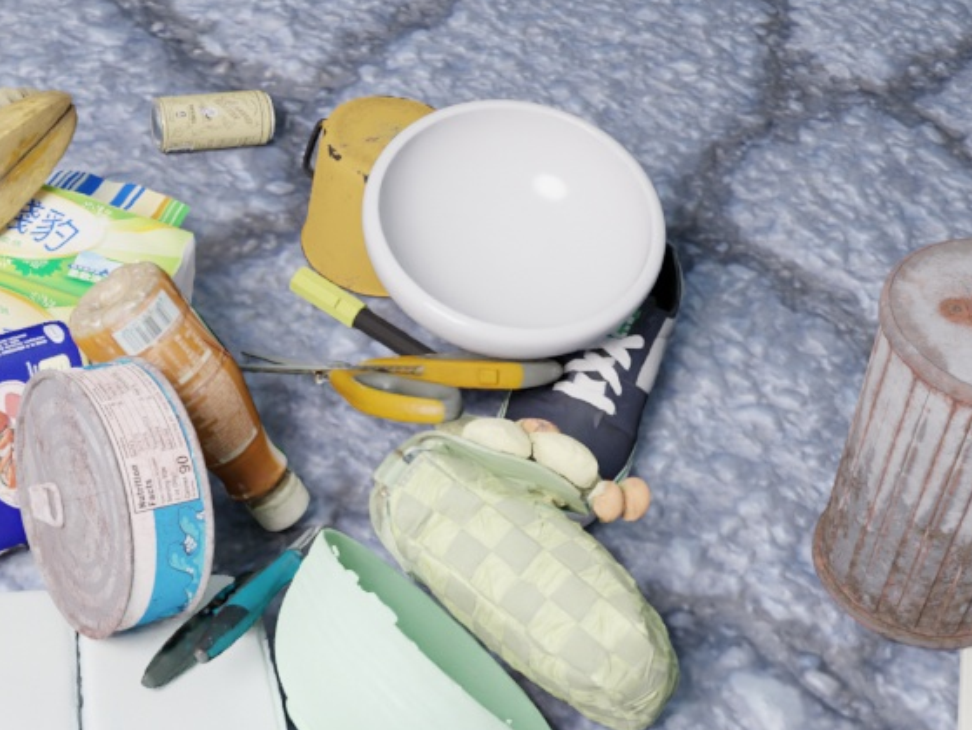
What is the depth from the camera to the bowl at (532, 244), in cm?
94.6
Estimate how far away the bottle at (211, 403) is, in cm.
84.8
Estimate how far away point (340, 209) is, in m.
1.00
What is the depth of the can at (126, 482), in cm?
76.4
